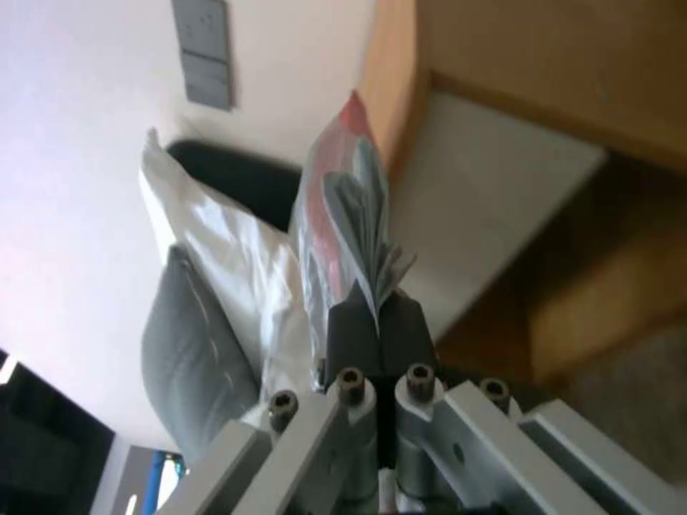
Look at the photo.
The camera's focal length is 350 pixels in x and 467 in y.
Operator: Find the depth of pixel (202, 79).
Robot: The depth is 65.3 cm.
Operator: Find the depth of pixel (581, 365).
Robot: The depth is 52.3 cm.
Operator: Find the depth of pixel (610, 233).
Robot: The depth is 48.4 cm.
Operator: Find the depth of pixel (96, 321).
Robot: The depth is 154.0 cm.
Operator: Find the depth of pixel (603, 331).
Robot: The depth is 47.9 cm.
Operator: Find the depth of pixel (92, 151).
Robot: The depth is 81.9 cm.
